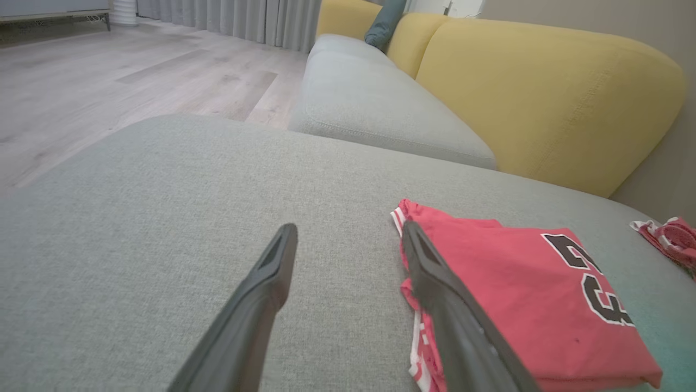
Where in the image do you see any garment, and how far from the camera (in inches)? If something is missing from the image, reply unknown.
(516, 294), 8.0 in
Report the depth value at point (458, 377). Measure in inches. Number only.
2.4
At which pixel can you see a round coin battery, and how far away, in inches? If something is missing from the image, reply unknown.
unknown
